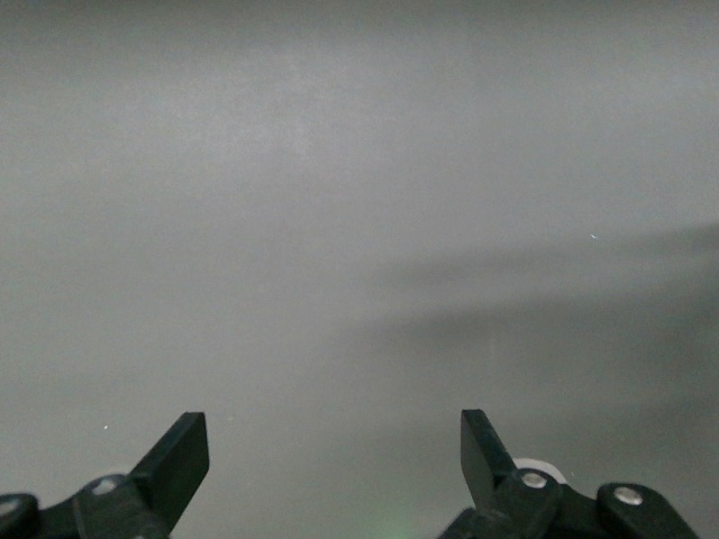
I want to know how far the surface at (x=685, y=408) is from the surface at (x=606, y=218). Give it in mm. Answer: 302 millimetres or so.
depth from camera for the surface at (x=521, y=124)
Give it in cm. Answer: Somewhere near 52.1 centimetres.
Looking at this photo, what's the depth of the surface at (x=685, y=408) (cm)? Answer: Around 60.4 centimetres.
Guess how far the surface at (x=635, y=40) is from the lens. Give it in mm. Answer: The camera is 497 millimetres from the surface at (x=635, y=40).
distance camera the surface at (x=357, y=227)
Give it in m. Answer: That's 0.556 metres.
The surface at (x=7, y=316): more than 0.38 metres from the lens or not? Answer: yes
